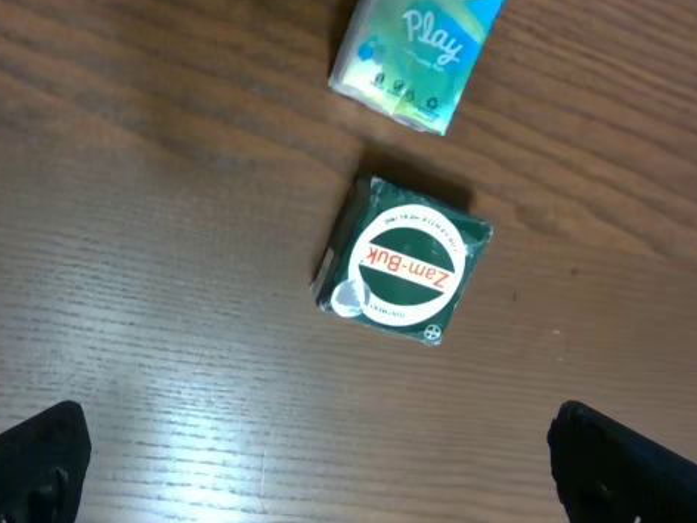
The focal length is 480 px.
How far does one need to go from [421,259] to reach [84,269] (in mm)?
145

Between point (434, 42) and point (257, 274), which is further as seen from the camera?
point (257, 274)

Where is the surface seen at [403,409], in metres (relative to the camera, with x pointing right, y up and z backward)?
(0.029, -0.080, -0.262)

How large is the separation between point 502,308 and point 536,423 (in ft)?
0.27

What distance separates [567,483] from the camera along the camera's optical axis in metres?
0.09

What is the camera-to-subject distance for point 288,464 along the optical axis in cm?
24.9

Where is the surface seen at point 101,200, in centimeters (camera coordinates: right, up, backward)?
(-10.3, 2.6, -19.3)

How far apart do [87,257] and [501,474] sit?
0.851 feet

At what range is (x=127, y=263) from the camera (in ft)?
0.66

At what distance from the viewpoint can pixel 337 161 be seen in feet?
0.72

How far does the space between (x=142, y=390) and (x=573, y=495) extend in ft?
0.62

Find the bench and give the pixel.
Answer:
[61, 260]

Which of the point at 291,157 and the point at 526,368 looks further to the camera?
the point at 526,368

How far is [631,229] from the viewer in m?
0.28

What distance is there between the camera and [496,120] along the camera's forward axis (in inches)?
9.36

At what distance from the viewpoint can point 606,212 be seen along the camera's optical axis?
0.27m

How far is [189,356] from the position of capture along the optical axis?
0.22 metres

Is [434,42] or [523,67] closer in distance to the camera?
[434,42]
